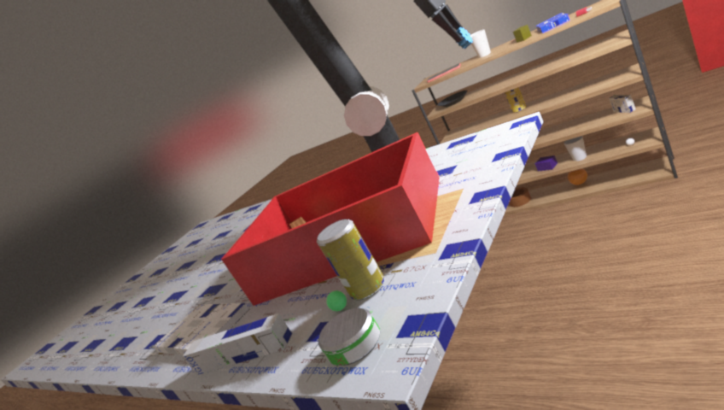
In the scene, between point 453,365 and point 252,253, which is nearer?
point 252,253

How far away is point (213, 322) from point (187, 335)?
64 millimetres

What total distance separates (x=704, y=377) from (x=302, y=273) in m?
1.02

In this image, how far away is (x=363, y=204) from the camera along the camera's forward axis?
2.731 ft

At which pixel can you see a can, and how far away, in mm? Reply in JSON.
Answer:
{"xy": [351, 260], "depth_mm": 753}

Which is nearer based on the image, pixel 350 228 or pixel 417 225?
pixel 350 228

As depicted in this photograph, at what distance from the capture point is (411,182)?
86.7cm

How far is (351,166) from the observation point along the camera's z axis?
44.26 inches

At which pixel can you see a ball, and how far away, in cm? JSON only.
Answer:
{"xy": [336, 301], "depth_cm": 77.1}

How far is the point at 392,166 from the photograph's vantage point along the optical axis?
3.624 feet

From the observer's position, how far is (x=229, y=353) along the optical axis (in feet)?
2.60

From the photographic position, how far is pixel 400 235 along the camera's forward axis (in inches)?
33.25

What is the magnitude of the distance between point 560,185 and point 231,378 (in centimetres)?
196.8

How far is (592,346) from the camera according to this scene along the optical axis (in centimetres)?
140.7

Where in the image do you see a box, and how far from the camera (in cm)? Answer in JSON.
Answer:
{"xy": [238, 344], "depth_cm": 78.0}

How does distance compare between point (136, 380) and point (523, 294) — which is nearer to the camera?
point (136, 380)

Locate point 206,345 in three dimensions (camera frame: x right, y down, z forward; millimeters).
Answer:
(-265, 239, 813)

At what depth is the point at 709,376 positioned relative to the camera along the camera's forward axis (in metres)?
1.16

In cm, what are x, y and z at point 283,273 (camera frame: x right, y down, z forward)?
(-15.4, 13.4, 93.1)

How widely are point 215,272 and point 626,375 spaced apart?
3.729ft
